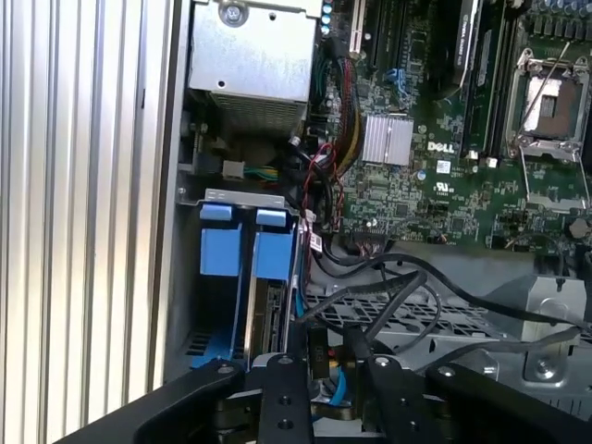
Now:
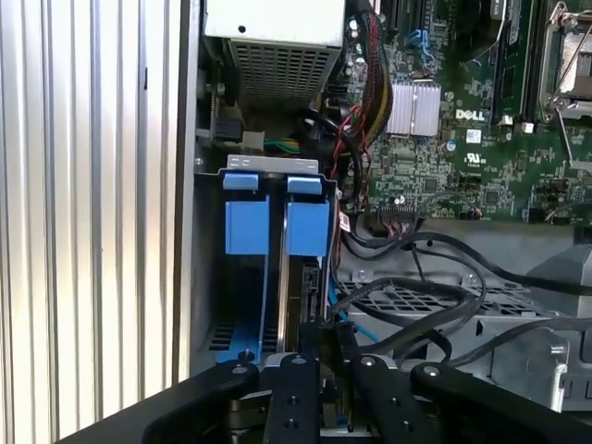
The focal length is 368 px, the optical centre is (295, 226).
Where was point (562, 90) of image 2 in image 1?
[526, 128]
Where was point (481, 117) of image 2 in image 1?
[451, 150]
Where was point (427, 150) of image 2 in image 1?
[400, 178]
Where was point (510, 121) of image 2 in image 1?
[475, 156]
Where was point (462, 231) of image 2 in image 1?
[430, 253]
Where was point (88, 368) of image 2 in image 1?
[77, 364]
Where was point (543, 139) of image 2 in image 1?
[507, 172]
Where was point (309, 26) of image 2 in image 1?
[279, 83]
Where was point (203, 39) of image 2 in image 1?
[188, 89]
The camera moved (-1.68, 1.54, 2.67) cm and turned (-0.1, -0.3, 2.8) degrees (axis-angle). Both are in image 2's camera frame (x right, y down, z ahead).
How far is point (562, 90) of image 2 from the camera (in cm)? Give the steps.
Match in image 1: (526, 128)
Lens distortion: small
Corrected for the turn = (526, 128) rotated by (0.1, 0.3, -2.8) degrees = (524, 116)
Disparity in x = 524 - 562 = -38 px
Pixels from centre = 524 - 295 = 229 px
Depth = (focal length * move right - pixels from centre * move ahead) / disparity = (368 * (-1.68) - 229 * 2.67) / (-38) = (-618.24 - 611.43) / (-38) = -1229.67 / (-38) = 32.4 cm
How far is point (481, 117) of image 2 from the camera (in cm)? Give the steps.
Match in image 1: (451, 150)
Lens distortion: small
Corrected for the turn = (451, 150) rotated by (0.1, 0.3, -2.8) degrees = (449, 142)
Disparity in x = 449 - 481 = -32 px
Pixels from centre = 449 - 295 = 154 px
Depth = (focal length * move right - pixels from centre * move ahead) / disparity = (368 * (-1.68) - 154 * 2.67) / (-32) = (-618.24 - 411.18) / (-32) = -1029.42 / (-32) = 32.2 cm
